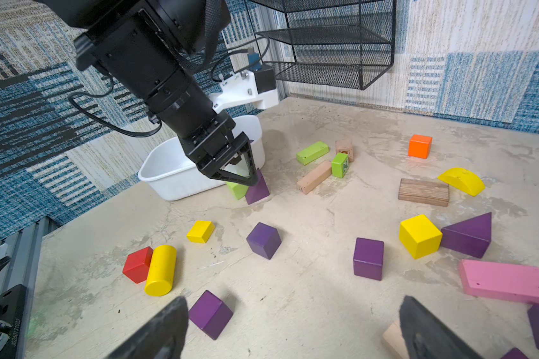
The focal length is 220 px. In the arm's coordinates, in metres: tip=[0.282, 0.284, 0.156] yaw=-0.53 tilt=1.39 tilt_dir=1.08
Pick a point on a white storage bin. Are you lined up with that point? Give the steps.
White storage bin: pixel (172, 187)
Where the gripper would land if it went straight down: below the picture
Gap right in the picture: about -0.254 m
Gap up in the picture: about 0.275 m
Picture right, in the arm's axes = (cos(yaw), sin(yaw)) = (cos(-0.53), sin(-0.53)) = (0.863, -0.506)
Picture up, in the arm's axes = (-sin(yaw), cos(yaw)) = (0.506, 0.863)
Move = gap right * picture right + gap up * picture up = -0.254 * (0.863, -0.506) + 0.275 * (0.506, 0.863) = (-0.080, 0.366) m
Goal = tip + move = (0.282, 0.284) + (-0.080, 0.366) = (0.202, 0.650) m
Length of the move = sqrt((-0.080)^2 + 0.366^2) = 0.375 m
Lined up (within 0.02 m)? 0.375 >= 0.02, so no
